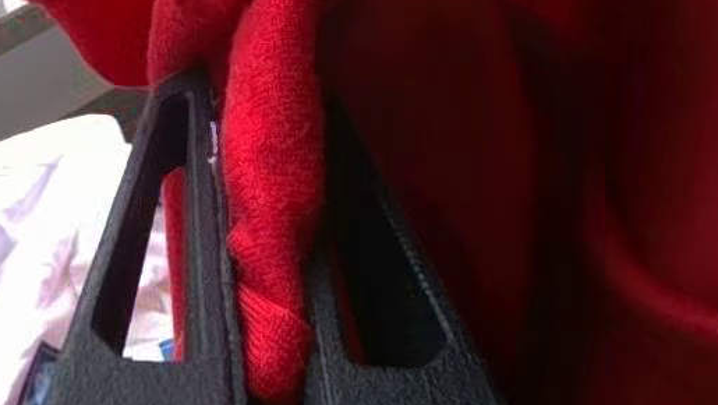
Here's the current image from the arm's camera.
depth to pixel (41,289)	58 centimeters
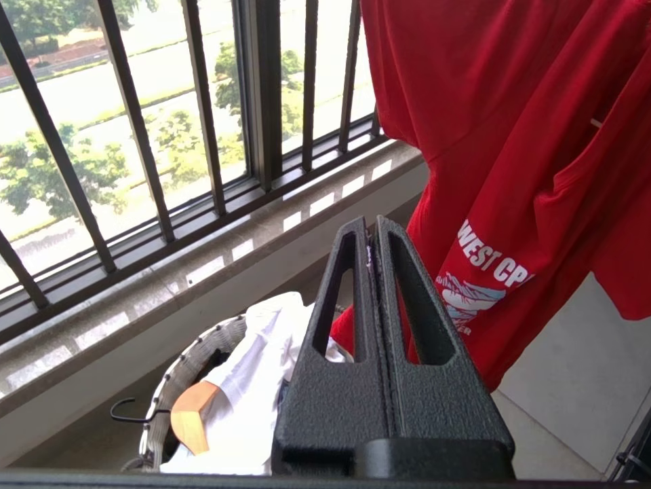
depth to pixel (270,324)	79 centimeters
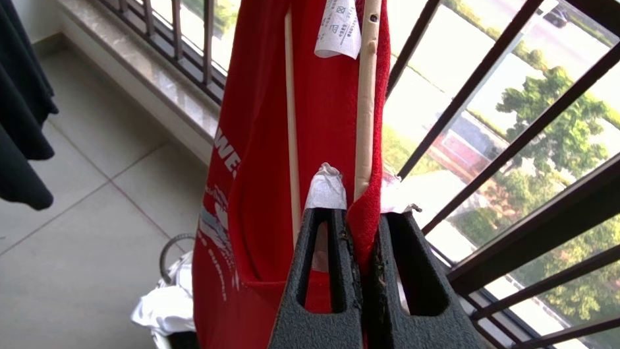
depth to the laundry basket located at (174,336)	97 centimeters
